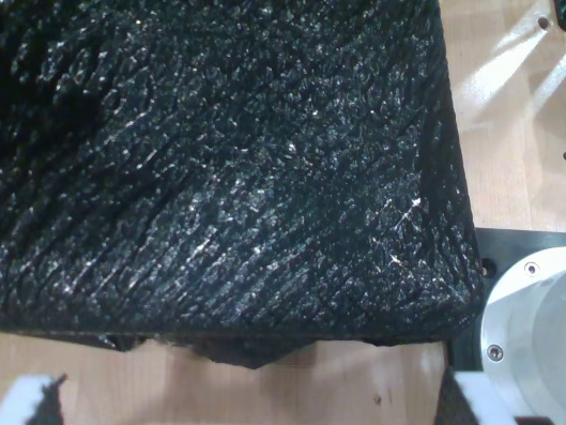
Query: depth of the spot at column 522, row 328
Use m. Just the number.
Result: 0.351
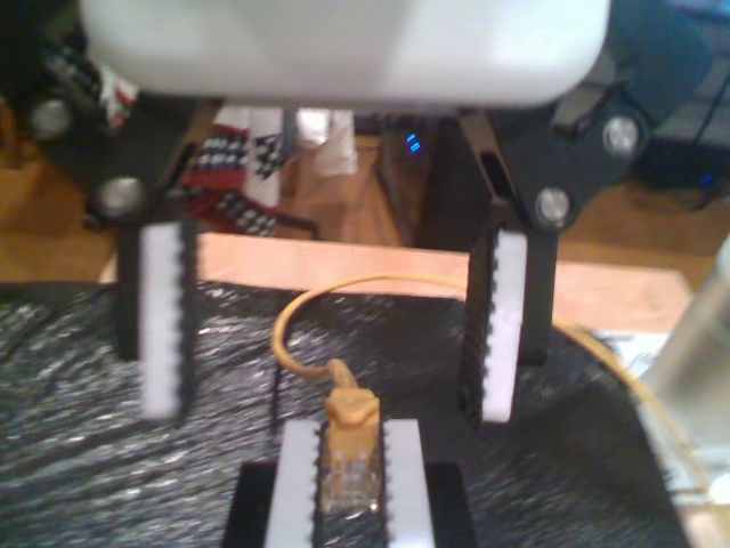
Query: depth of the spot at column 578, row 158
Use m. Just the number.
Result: 0.136
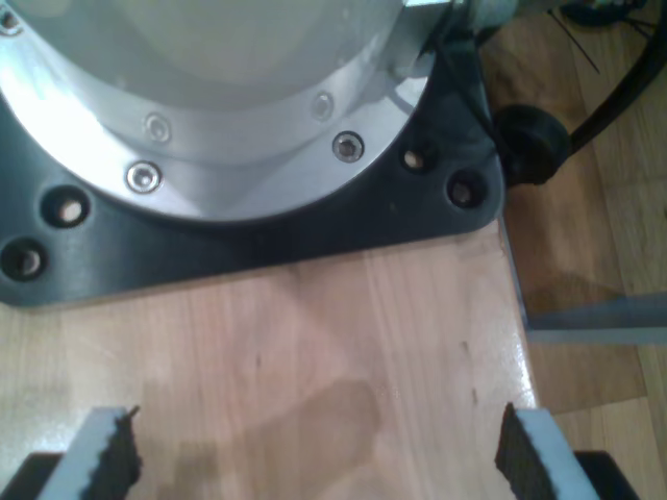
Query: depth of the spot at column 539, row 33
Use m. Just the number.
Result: 1.034
